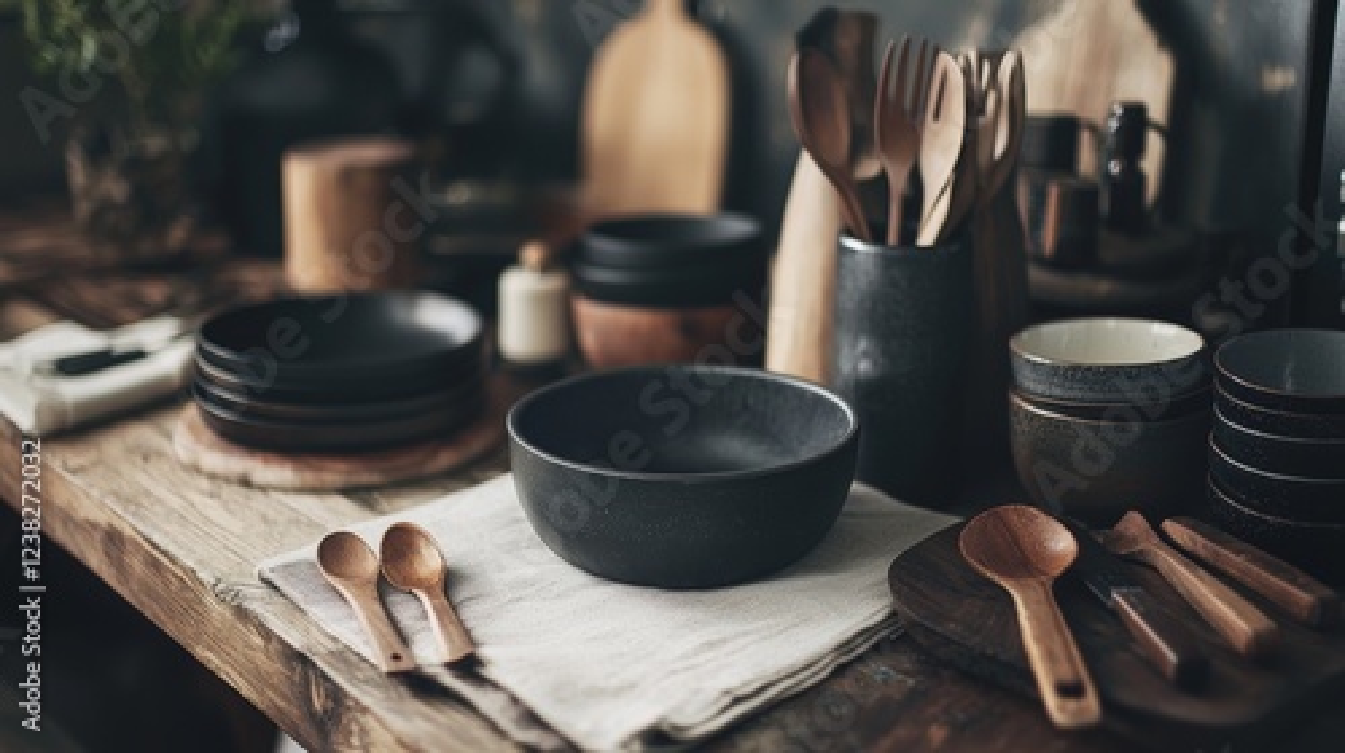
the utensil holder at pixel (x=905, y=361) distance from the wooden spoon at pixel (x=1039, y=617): 0.2 m
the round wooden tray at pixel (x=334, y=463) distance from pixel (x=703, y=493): 0.3 m
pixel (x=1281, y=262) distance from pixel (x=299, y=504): 0.6 m
